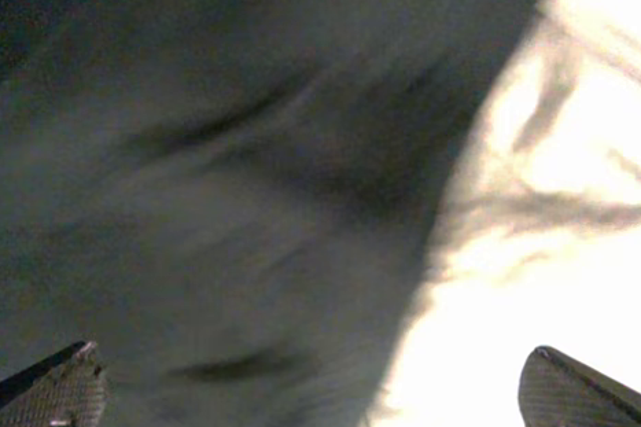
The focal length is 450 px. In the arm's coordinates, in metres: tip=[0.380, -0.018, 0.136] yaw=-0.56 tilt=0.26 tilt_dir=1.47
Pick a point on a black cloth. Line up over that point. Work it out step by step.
Black cloth: at (151, 165)
Spot straight below the gripper: (344, 226)
Gap right in the image ≈ -0.106 m
Gap up in the image ≈ 0.027 m
Image right, in the arm's axes = (cos(yaw), sin(yaw)) = (cos(-0.56), sin(-0.56)) = (0.847, -0.531)
Image up, in the arm's axes = (-sin(yaw), cos(yaw)) = (0.531, 0.847)
Move = gap right × image right + gap up × image up = -0.106 × (0.847, -0.531) + 0.027 × (0.531, 0.847) = (-0.075, 0.079) m
Target = tip + move = (0.380, -0.018) + (-0.075, 0.079) = (0.305, 0.061) m
Length of the move = √((-0.075)² + 0.079²) = 0.109 m
Lined up already (within 0.02 m)? 0.109 ≥ 0.02, so no
